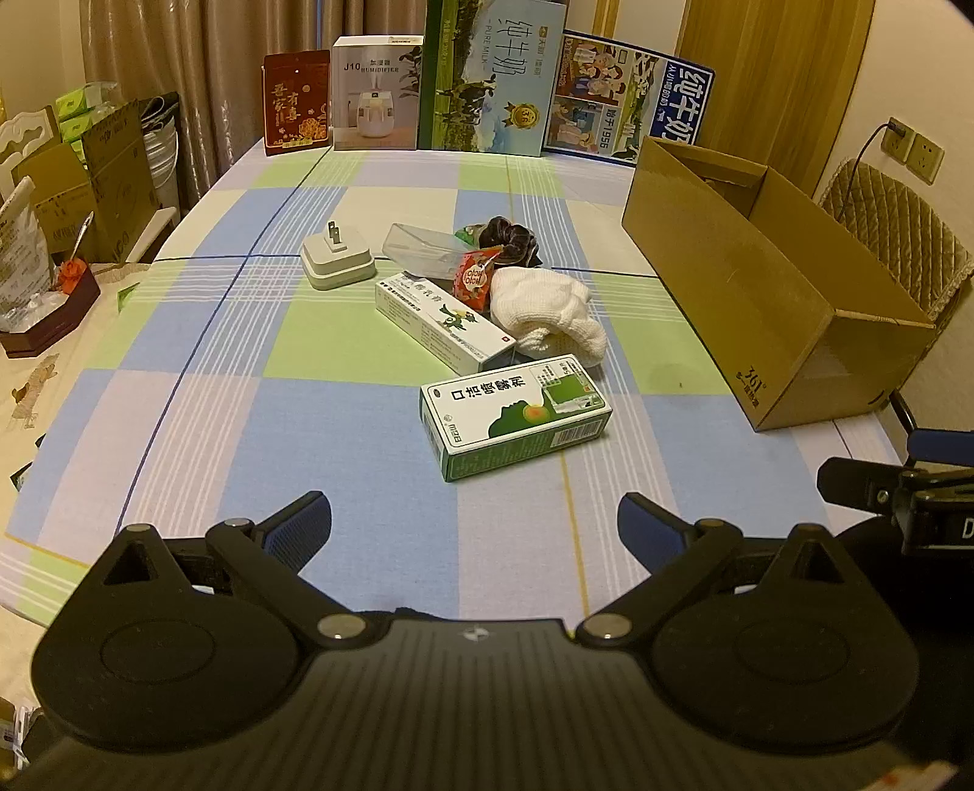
farther object (the red snack packet at (x=472, y=281) | the green-and-white rectangular cardboard medicine box at (x=485, y=421)) ... the red snack packet
the green-and-white rectangular cardboard medicine box at (x=485, y=421) width across ... 2.4 inches
the brown cardboard box at (x=806, y=325) depth estimate ... 10.5 inches
